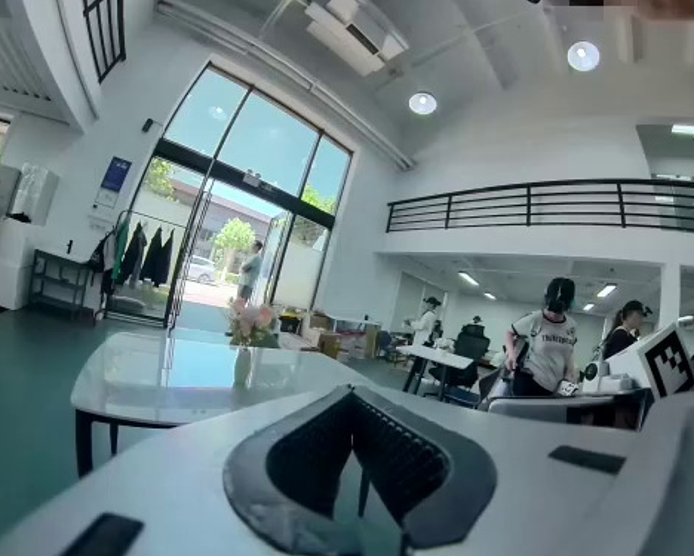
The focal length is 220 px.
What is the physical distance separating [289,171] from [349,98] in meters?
2.180

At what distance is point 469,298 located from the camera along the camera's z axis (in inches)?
272.73

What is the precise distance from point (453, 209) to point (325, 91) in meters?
3.409

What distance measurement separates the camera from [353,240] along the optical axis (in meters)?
4.832

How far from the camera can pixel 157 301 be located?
2912 mm

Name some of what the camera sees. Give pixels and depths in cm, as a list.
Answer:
- flowers (251,320): 68.6 cm

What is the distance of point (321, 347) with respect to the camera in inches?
141.74

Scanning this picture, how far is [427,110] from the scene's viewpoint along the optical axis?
3587mm

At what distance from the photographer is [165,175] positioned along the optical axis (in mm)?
2750

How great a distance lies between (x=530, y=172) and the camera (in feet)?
10.278

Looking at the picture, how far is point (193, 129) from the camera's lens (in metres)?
2.875

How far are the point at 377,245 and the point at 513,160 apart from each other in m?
3.413

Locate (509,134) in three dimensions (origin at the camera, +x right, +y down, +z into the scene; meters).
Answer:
(3.277, -2.944, 3.471)

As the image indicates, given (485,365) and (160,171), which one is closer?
(160,171)

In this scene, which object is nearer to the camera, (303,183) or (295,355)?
(295,355)

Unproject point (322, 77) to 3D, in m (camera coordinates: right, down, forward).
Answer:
(-0.522, -4.115, 3.687)

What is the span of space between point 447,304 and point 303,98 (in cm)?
722.2
